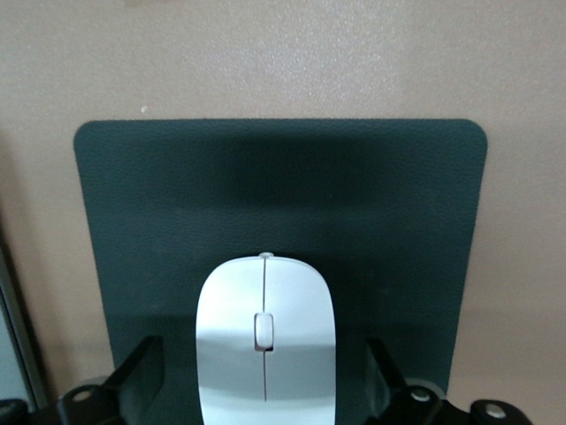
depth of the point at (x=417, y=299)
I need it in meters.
0.149 m
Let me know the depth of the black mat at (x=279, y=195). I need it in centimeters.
13.9 cm
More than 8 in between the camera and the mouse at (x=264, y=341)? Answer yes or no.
no
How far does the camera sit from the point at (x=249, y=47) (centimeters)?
12.5 cm
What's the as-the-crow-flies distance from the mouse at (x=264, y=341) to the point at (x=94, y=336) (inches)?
3.5 in
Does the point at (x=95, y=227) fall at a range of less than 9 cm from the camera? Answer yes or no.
no
